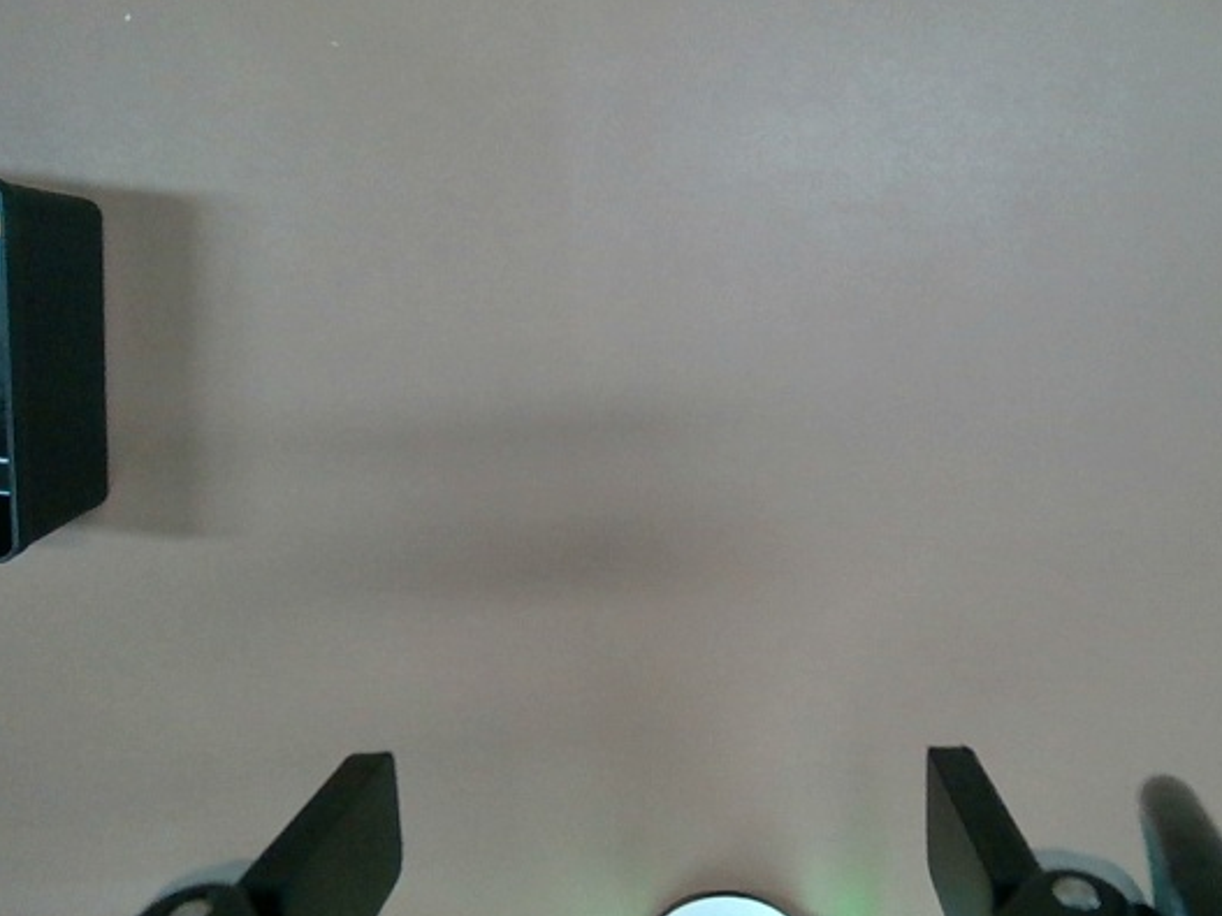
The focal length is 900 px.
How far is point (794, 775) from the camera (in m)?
0.708
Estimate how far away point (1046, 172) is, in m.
0.619
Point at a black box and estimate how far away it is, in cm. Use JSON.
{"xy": [38, 237], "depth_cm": 55.2}
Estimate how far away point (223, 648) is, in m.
0.685
